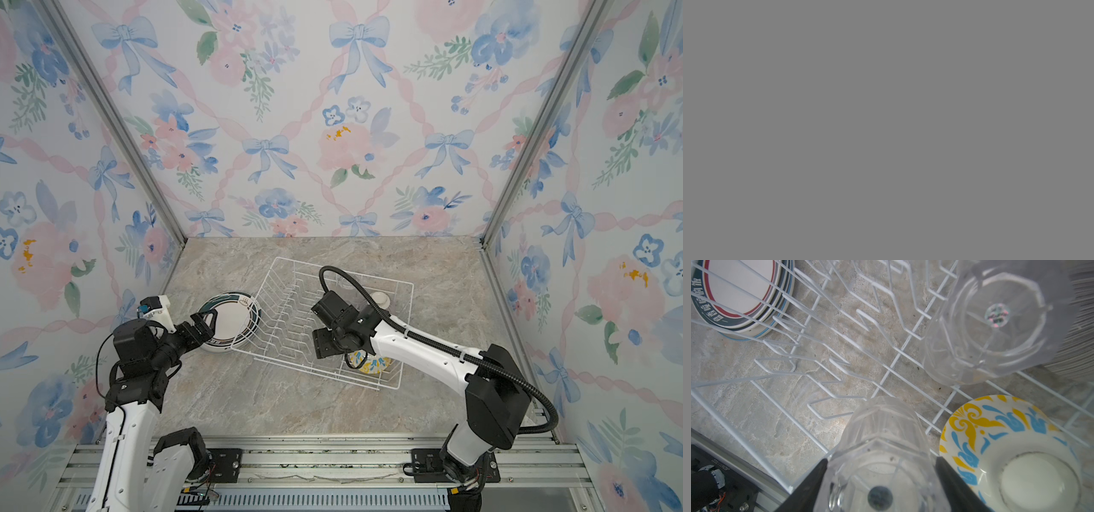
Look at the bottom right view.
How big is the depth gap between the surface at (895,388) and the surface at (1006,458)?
3.8 inches

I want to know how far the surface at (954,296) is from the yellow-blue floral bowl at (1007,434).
4.5 inches

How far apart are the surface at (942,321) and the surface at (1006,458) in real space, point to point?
4.5 inches

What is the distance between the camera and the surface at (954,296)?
3.5 inches

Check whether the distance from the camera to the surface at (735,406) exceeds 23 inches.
No

